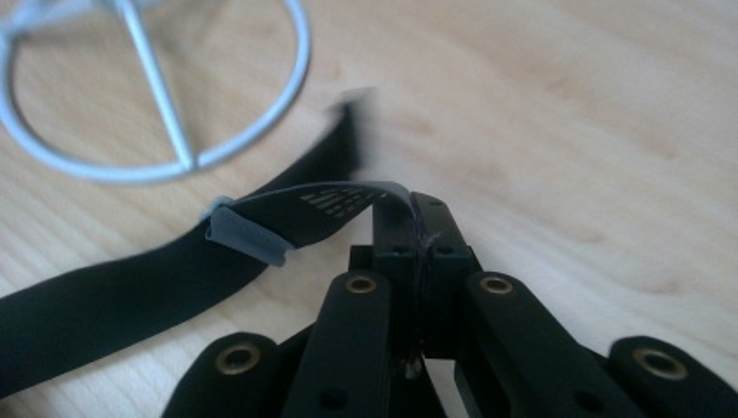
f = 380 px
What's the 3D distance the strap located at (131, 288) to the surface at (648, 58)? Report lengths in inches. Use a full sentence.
Measured in 3D, the distance from the strap located at (131, 288) to the surface at (648, 58) is 10.2 in.
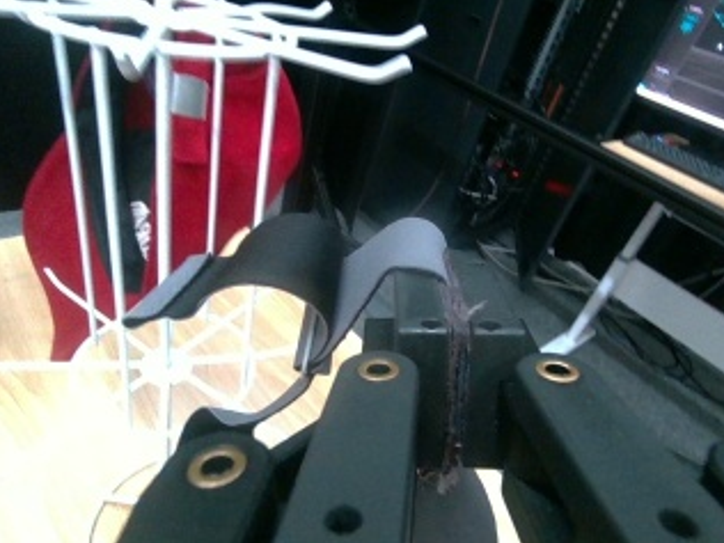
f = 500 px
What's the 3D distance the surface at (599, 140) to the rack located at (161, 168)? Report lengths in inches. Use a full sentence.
Measured in 3D, the distance from the surface at (599, 140) to the rack located at (161, 168) is 57.4 in.
